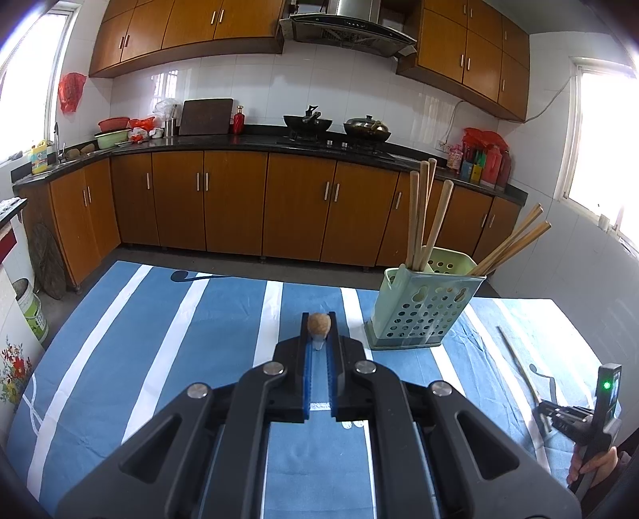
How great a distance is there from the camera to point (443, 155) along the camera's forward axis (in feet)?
5.847

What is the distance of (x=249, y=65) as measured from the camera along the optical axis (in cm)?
136.1

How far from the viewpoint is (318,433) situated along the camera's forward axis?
0.705 feet

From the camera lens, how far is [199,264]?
1.485 meters

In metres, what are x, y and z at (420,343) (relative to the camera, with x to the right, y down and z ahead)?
(0.157, 0.128, 0.342)

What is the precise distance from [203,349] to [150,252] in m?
1.620

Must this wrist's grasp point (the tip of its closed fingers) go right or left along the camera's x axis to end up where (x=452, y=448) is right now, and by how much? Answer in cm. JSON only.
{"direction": "right", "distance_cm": 3.2}

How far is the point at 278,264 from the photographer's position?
162.3cm

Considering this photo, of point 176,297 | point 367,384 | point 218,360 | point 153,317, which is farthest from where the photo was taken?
point 176,297

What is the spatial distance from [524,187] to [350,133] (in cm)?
148.3

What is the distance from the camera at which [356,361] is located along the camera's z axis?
8.2 cm

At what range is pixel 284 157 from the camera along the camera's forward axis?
1248 mm

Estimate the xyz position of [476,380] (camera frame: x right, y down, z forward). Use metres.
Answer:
(0.243, 0.185, 0.288)

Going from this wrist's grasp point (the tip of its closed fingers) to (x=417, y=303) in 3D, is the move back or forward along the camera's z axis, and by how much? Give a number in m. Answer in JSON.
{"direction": "forward", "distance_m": 0.156}

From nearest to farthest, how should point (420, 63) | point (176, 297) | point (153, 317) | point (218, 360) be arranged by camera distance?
point (218, 360) → point (153, 317) → point (176, 297) → point (420, 63)

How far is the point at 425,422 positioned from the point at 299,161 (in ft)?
4.440

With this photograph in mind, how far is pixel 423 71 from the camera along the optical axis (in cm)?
119.2

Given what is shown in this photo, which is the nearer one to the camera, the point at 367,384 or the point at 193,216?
the point at 367,384

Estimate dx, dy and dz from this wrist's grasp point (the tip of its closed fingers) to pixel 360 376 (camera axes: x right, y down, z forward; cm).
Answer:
(1.3, 0.2, -6.0)

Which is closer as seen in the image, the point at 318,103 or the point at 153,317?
the point at 153,317

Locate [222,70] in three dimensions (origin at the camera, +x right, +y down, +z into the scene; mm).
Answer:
(-743, -1462, 1354)

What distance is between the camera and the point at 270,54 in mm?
1323

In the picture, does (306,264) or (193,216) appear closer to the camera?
(193,216)

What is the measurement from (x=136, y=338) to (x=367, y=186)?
1337mm

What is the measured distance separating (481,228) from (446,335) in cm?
156.1

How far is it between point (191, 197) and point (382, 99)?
1.550 metres

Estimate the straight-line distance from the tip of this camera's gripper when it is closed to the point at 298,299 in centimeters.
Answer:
27.6
